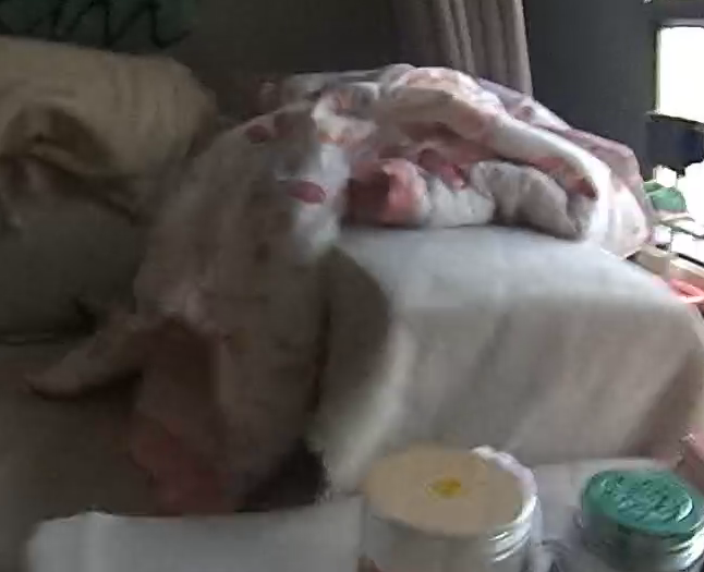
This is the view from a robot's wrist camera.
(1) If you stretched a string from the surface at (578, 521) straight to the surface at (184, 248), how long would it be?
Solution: 465 mm
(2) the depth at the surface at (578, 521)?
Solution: The surface at (578, 521) sits about 384 mm away.
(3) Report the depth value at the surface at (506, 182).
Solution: 711 mm.
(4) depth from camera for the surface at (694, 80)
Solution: Around 3043 mm.
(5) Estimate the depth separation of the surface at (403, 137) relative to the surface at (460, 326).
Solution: The surface at (403, 137) is 218 mm farther back.
